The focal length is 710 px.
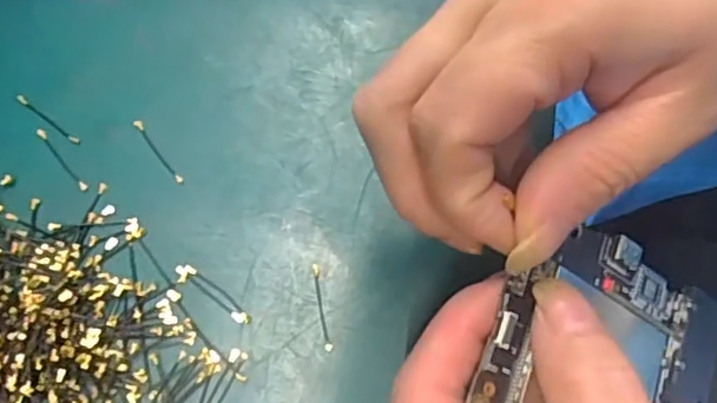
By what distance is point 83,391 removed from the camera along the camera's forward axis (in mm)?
214

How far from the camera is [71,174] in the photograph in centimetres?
23.4

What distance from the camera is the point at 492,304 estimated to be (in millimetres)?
161

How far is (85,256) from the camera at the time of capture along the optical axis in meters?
0.226

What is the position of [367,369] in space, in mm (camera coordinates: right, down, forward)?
(3, 52, 222)

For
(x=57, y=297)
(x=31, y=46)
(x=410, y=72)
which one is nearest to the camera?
(x=410, y=72)

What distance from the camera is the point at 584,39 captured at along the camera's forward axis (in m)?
0.134

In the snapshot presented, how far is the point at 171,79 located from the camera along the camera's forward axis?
24.7 centimetres

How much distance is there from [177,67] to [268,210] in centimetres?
6.2

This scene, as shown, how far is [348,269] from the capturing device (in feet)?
0.747

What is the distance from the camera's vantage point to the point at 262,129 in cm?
24.2

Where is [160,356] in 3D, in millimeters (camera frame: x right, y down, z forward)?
(-62, 48, 221)

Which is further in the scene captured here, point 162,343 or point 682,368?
point 162,343

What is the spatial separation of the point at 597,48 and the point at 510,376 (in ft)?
0.237

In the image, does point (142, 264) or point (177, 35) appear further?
point (177, 35)

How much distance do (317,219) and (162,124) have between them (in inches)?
2.48

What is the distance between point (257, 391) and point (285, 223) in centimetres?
5.4

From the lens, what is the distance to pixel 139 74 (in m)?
0.246

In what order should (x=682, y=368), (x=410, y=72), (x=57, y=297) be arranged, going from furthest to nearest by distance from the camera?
1. (x=57, y=297)
2. (x=682, y=368)
3. (x=410, y=72)

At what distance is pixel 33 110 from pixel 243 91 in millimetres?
71

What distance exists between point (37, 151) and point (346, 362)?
12.4cm

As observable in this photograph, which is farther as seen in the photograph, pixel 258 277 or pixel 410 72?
pixel 258 277

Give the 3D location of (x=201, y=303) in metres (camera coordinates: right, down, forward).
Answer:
(-0.050, 0.032, 0.226)
